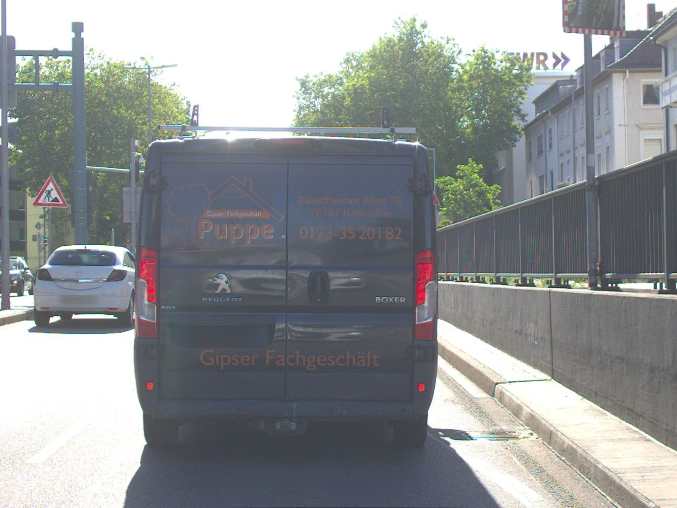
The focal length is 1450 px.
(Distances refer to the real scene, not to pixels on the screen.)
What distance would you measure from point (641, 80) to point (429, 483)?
73.1 metres

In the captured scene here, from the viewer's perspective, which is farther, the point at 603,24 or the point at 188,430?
the point at 603,24

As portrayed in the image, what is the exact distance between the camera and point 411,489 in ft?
29.1

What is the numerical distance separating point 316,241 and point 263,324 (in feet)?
2.07

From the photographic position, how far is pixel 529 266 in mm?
18102

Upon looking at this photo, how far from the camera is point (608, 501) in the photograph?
8.37 meters

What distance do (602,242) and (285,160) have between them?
4.36m

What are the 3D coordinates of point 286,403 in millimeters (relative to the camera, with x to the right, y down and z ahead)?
(-337, 959, 9361)

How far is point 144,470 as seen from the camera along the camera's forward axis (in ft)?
31.2

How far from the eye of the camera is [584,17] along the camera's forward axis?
40.0 feet

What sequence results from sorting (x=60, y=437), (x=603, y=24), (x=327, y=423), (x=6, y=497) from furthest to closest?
(x=603, y=24)
(x=60, y=437)
(x=327, y=423)
(x=6, y=497)

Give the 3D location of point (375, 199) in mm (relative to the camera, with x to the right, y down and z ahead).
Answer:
(241, -352, 9372)

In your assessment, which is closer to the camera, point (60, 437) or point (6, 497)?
point (6, 497)

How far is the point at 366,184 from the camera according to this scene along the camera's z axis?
936cm

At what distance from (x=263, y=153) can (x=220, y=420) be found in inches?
67.8

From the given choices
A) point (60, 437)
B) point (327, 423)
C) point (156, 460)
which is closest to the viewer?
point (327, 423)

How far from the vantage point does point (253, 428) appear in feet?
32.9

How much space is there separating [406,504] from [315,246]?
6.06ft

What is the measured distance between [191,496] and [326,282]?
1672 millimetres

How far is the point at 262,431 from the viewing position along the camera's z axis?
9.26 m

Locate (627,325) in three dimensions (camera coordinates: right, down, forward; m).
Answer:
(2.12, 0.52, 10.64)

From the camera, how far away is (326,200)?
9.34 m
